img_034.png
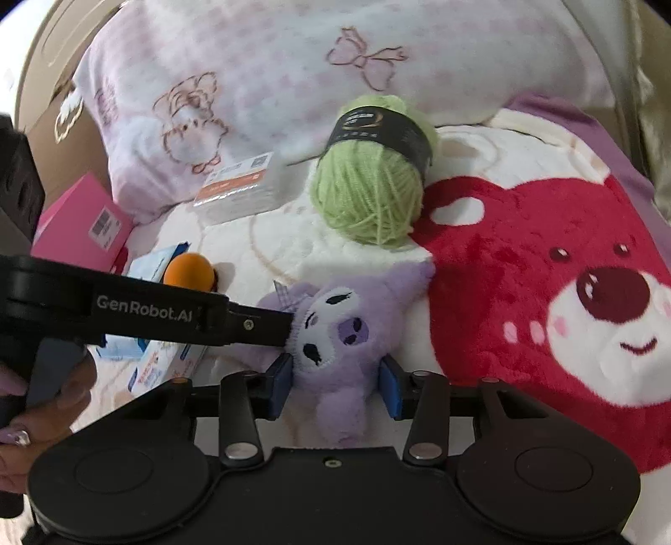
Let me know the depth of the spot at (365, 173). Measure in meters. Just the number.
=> 0.164
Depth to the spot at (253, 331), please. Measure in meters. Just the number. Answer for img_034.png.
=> 0.115
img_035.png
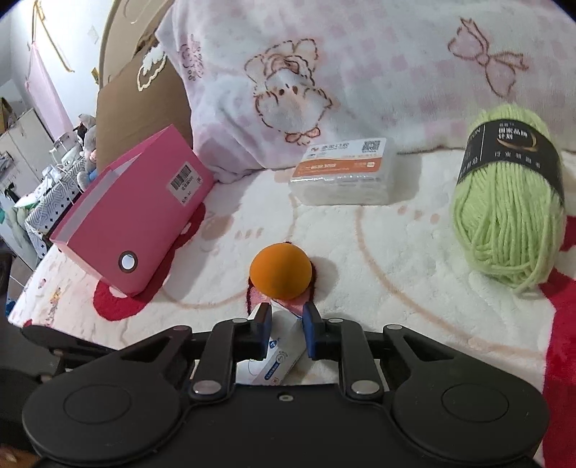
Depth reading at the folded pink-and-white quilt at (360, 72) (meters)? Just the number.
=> 0.206
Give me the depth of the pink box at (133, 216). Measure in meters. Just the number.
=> 0.271
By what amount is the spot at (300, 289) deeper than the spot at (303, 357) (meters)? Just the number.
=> 0.034
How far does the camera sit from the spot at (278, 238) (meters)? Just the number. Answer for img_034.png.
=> 0.242
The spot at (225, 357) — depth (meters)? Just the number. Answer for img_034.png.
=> 0.191
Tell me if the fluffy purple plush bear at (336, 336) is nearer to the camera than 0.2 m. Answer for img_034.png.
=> yes
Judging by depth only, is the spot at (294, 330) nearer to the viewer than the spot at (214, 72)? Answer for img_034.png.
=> yes
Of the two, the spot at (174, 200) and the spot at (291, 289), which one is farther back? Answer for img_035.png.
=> spot at (174, 200)
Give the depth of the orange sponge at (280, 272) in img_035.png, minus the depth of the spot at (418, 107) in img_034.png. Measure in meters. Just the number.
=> -0.071
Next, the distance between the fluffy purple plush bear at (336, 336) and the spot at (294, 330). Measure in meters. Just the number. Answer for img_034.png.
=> 0.020
